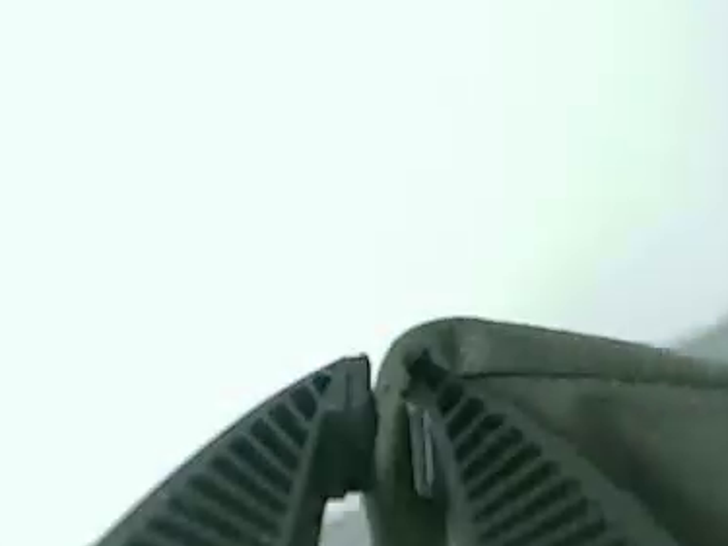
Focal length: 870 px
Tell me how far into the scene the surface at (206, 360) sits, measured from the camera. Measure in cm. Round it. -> 52 cm
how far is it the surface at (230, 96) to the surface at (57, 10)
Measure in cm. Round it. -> 9 cm
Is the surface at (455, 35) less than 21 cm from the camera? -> no
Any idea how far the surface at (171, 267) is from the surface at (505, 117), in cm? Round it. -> 20 cm
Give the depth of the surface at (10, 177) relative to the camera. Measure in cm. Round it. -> 46 cm
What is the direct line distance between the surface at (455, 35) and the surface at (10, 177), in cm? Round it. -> 24 cm
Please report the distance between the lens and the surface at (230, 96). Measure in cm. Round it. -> 46 cm
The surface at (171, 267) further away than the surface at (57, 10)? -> yes
